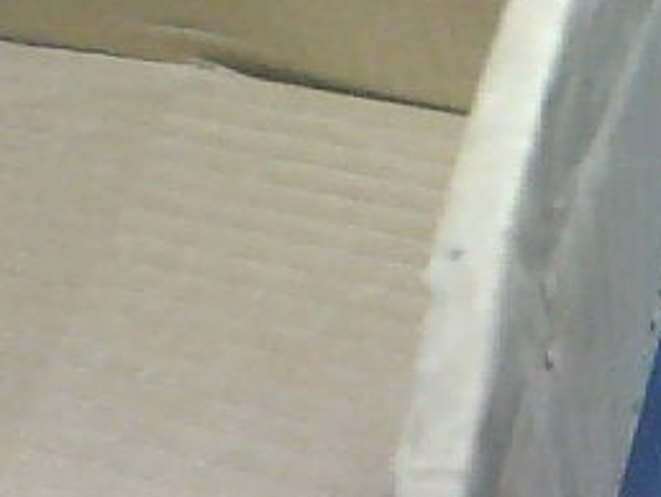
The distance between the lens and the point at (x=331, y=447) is 29.4 cm.
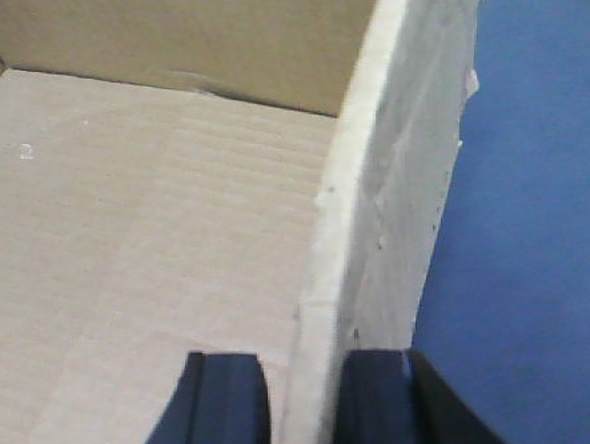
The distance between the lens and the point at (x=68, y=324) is 30.9 cm.
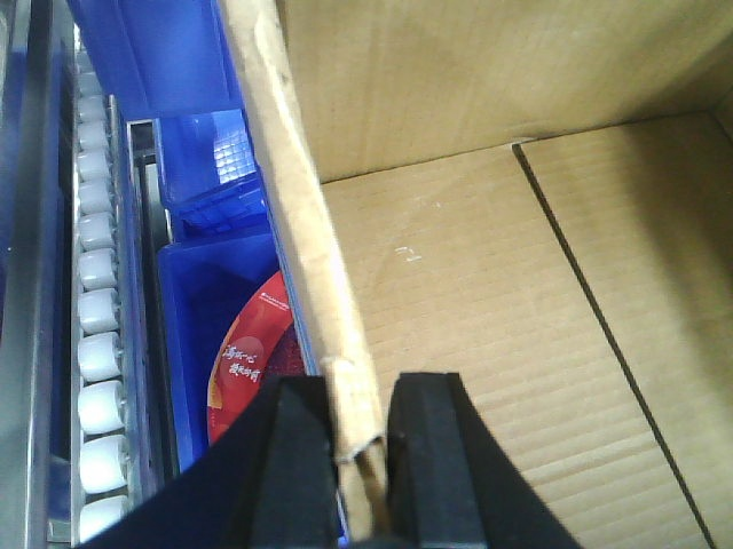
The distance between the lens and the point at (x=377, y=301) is 30.8 cm.
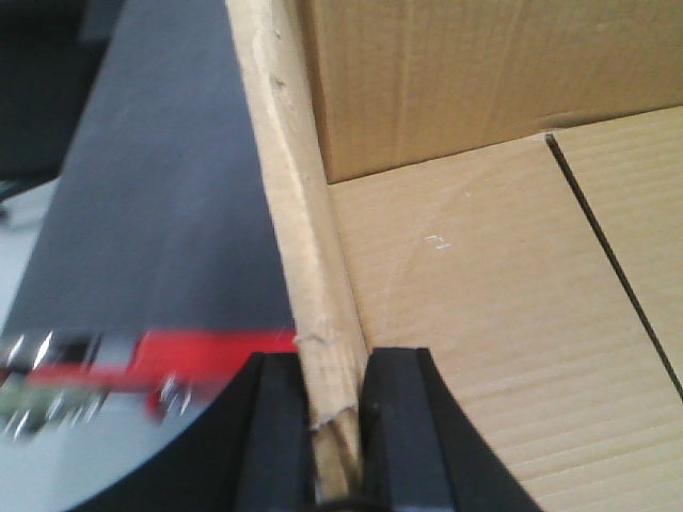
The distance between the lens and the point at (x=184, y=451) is 7.4 cm.
